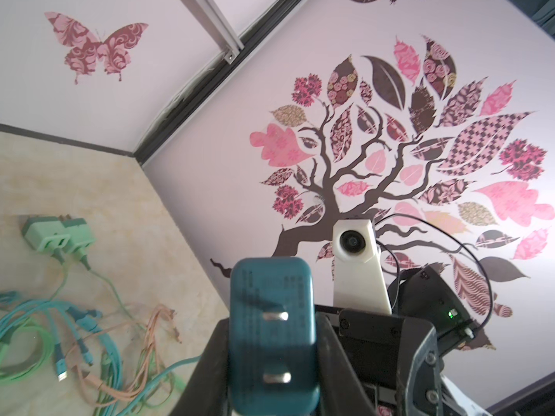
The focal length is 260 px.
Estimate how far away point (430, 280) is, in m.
0.271
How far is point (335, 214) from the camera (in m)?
0.671
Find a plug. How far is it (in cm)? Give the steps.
Pixel: (46, 235)
Edges: (32, 217), (58, 248)
Size in pixels = √((58 - 32)² + (248 - 217)²) = 40 px
Real size ≈ 5.6 cm
Depth = focal length · real size / size in pixels = 260 · 5.6 / 40 = 36.4 cm
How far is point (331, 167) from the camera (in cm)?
67.9
